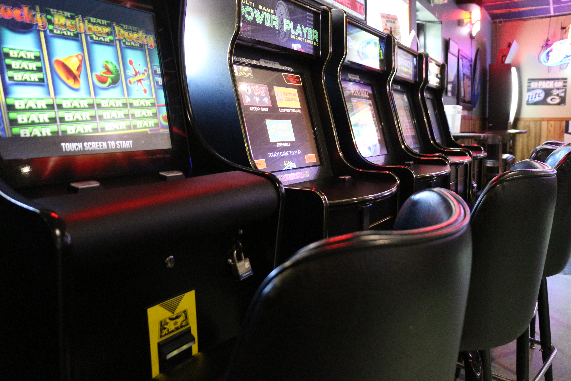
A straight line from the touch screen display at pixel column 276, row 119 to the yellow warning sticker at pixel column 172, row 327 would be 80 cm long.
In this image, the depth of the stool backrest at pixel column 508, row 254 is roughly 102 cm.
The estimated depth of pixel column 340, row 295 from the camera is 62 cm.
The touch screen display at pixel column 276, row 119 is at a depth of 169 cm.
